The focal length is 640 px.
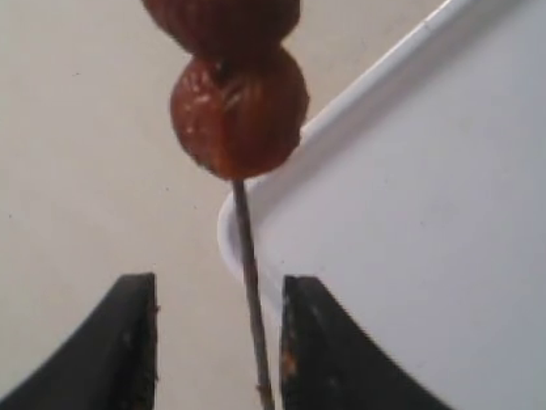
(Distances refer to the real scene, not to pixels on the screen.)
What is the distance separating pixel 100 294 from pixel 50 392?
305mm

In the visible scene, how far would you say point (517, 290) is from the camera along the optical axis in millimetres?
284

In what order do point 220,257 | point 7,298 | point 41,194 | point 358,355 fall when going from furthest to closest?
point 7,298 > point 41,194 > point 220,257 > point 358,355

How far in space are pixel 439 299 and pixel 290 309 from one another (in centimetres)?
20.5

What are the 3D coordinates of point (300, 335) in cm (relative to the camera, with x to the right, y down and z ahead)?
(0.4, 2.0, 10.1)

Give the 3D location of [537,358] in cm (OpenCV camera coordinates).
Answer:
(11.0, 6.3, 29.0)

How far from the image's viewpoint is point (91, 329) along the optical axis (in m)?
0.093

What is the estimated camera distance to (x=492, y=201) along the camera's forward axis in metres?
0.278

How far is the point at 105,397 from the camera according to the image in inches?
3.04

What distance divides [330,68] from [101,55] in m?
0.124

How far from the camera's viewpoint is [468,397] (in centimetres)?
30.6

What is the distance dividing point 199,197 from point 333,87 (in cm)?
9.1

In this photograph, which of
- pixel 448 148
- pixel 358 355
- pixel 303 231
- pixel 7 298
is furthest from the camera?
pixel 7 298

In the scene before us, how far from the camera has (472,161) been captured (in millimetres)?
276

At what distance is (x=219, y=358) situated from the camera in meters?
0.353

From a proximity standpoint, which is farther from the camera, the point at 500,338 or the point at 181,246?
the point at 181,246

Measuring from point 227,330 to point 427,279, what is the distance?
11.0 cm

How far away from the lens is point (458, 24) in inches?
10.29

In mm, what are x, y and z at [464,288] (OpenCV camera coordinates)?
(82, 35, 292)

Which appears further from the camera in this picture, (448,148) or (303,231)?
(303,231)

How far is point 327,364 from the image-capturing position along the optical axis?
0.290 ft

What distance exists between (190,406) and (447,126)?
209 millimetres
